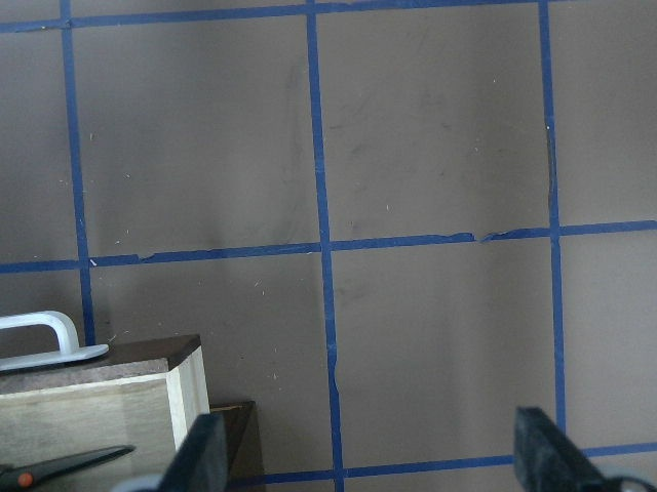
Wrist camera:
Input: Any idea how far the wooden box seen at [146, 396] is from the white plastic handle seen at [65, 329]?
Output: About 8.2 centimeters
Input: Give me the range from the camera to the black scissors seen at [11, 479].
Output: About 33.5 centimeters
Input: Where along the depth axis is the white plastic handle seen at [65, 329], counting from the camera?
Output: About 36.7 centimeters
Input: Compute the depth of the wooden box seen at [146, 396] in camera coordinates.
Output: About 36.3 centimeters
